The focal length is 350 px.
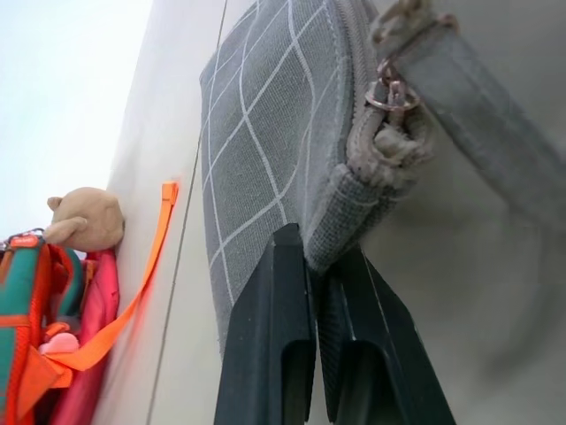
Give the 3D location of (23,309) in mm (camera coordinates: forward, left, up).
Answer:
(300, 224, -83)

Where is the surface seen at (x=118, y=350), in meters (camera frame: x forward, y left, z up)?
(0.297, 0.139, -0.116)

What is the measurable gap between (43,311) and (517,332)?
0.399 metres

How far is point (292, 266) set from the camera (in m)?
0.069

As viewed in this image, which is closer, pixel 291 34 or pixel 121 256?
pixel 291 34

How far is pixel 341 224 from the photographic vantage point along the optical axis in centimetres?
6.3

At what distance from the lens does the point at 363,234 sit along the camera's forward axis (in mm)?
65

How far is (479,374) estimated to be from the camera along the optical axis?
0.274 ft

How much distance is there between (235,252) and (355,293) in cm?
6.8

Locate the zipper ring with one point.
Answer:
(389, 93)

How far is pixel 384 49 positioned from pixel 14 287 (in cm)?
37.2

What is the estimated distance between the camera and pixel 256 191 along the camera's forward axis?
12.4 cm

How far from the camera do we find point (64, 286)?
1.291ft

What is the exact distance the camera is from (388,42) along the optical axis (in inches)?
2.39

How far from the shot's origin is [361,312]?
62 mm

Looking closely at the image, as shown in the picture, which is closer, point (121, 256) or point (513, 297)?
point (513, 297)

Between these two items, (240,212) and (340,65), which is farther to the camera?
(240,212)

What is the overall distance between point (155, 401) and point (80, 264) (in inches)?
9.71
